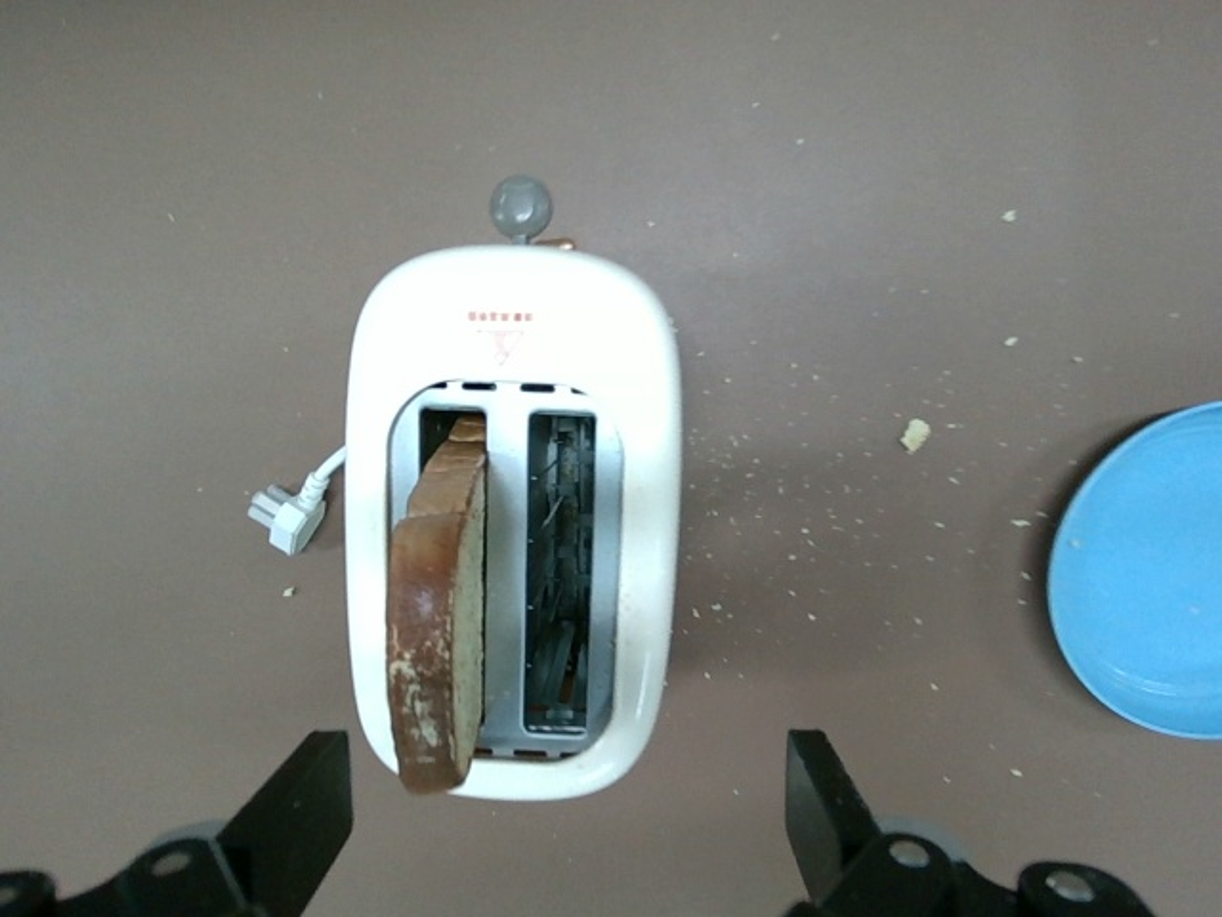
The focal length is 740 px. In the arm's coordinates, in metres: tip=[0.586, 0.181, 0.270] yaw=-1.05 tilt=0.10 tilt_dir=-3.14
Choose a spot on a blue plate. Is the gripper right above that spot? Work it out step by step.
Blue plate: pixel (1135, 574)
Spot straight below the gripper: (605, 575)
Offset right in the image ≈ 0.302 m
Offset up in the image ≈ -0.051 m
Image right, in the arm's axes = (cos(yaw), sin(yaw)) = (cos(-1.05), sin(-1.05)) = (0.498, -0.867)
Image up, in the arm's axes = (-sin(yaw), cos(yaw)) = (0.867, 0.498)
Move = offset right × image right + offset up × image up = 0.302 × (0.498, -0.867) + (-0.051) × (0.867, 0.498) = (0.106, -0.287) m
New position = tip + move = (0.586, 0.181) + (0.106, -0.287) = (0.692, -0.106) m
Length of the move = √(0.106² + (-0.287)²) = 0.306 m
Lined up (within 0.02 m)? 0.306 ≥ 0.02, so no
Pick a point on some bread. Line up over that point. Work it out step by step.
Bread: pixel (434, 583)
Spot straight below the gripper: (605, 575)
Offset right in the image ≈ -0.044 m
Offset up in the image ≈ 0.020 m
Image right, in the arm's axes = (cos(yaw), sin(yaw)) = (cos(-1.05), sin(-1.05)) = (0.498, -0.867)
Image up, in the arm's axes = (-sin(yaw), cos(yaw)) = (0.867, 0.498)
Move = offset right × image right + offset up × image up = -0.044 × (0.498, -0.867) + 0.020 × (0.867, 0.498) = (-0.005, 0.048) m
New position = tip + move = (0.586, 0.181) + (-0.005, 0.048) = (0.581, 0.229) m
Length of the move = √((-0.005)² + 0.048²) = 0.048 m
Already lined up (within 0.02 m)? 0.048 ≥ 0.02, so no
